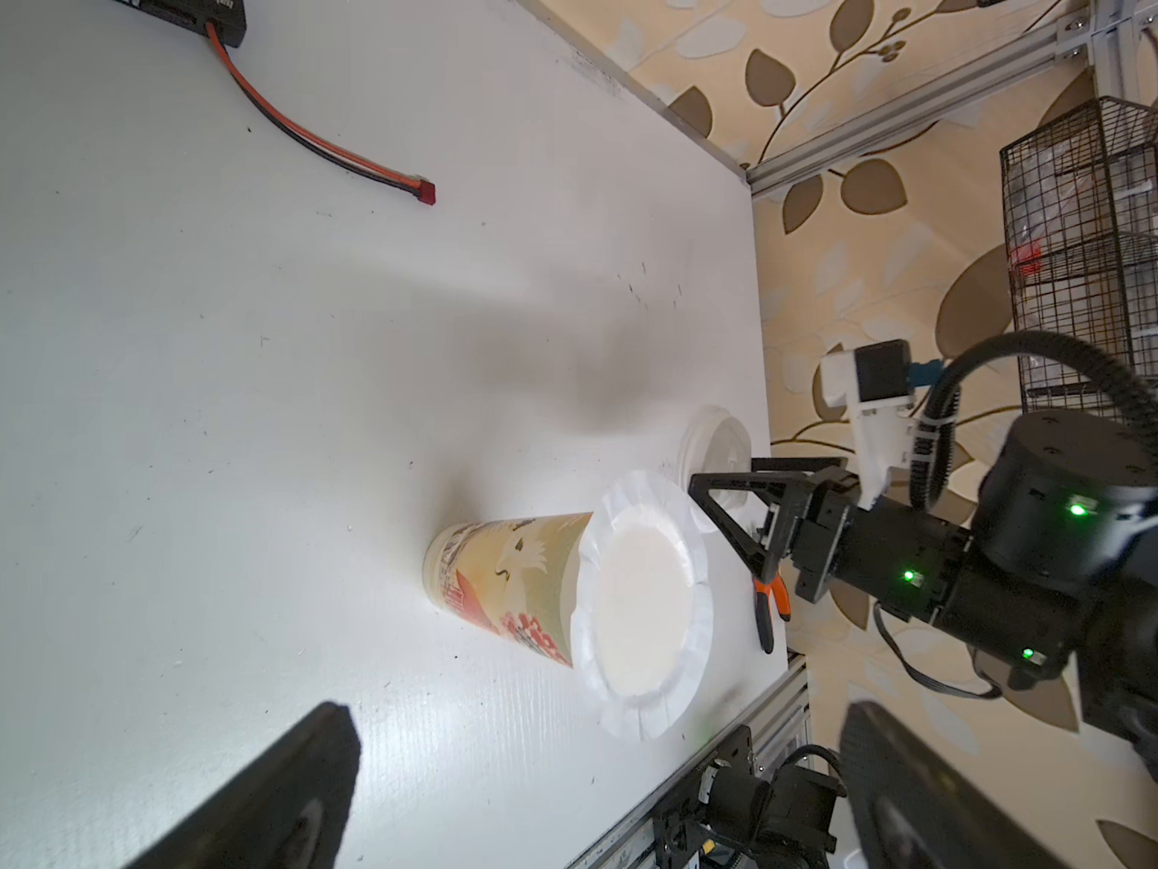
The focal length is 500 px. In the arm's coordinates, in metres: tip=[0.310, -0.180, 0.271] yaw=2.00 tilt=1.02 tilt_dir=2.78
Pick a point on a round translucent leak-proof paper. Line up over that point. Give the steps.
Round translucent leak-proof paper: at (643, 615)
Spot straight below the gripper: (233, 608)
Gap right in the image ≈ 0.127 m
Gap up in the image ≈ -0.002 m
Image right, in the arm's axes = (cos(yaw), sin(yaw)) = (cos(2.00), sin(2.00)) = (-0.416, 0.909)
Image up, in the arm's axes = (-sin(yaw), cos(yaw)) = (-0.909, -0.416)
Move = gap right × image right + gap up × image up = 0.127 × (-0.416, 0.909) + (-0.002) × (-0.909, -0.416) = (-0.051, 0.116) m
Target = tip + move = (0.310, -0.180) + (-0.051, 0.116) = (0.259, -0.064) m
Length of the move = √((-0.051)² + 0.116²) = 0.127 m
Lined up before the move (within 0.02 m)? 0.127 ≥ 0.02, so no
